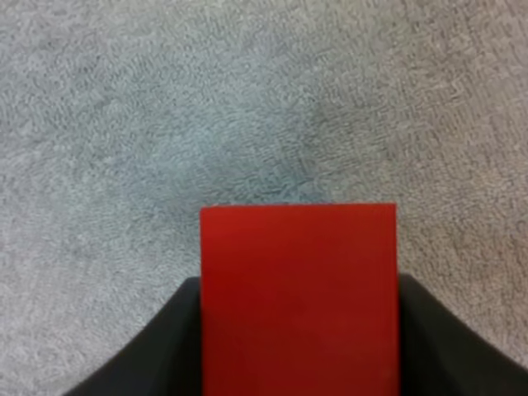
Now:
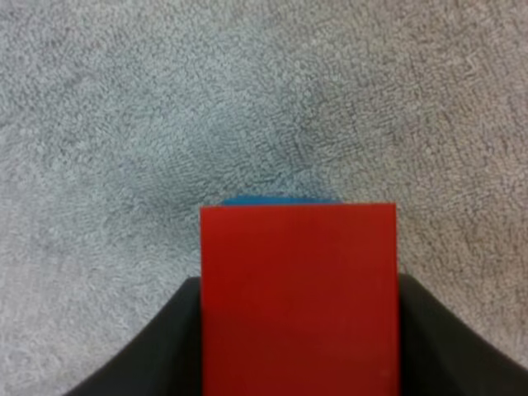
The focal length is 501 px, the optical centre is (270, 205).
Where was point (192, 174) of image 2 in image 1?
[206, 186]
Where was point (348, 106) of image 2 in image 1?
[346, 125]
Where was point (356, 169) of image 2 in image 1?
[354, 181]
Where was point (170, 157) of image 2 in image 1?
[187, 170]
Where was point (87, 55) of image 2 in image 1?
[115, 80]
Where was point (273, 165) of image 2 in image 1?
[279, 178]
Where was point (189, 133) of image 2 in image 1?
[204, 149]
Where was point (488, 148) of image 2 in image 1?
[473, 162]
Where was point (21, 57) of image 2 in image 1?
[56, 82]
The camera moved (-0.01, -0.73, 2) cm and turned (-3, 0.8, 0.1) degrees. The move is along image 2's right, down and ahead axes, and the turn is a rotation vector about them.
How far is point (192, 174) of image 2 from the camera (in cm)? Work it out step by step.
Match in image 1: (206, 186)
Lens distortion: small
Corrected for the turn = (206, 186) rotated by (3, -0.8, -0.1) degrees = (199, 160)
Disparity in y = 160 − 174 = -14 px
Pixels from centre = 160 − 205 = -45 px
Depth = (focal length × move down − pixels from centre × move ahead) / disparity = (501 × (-0.73) − (-45) × 2) / (-14) = (-365.73 − (-90)) / (-14) = -275.73 / (-14) = 19.7 cm
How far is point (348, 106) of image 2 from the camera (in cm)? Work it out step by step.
Match in image 1: (346, 125)
Lens distortion: small
Corrected for the turn = (346, 125) rotated by (3, -0.8, -0.1) degrees = (339, 98)
Disparity in x = 339 − 348 = -9 px, too small to triangulate
Estimated depth ≈ 18.4 cm
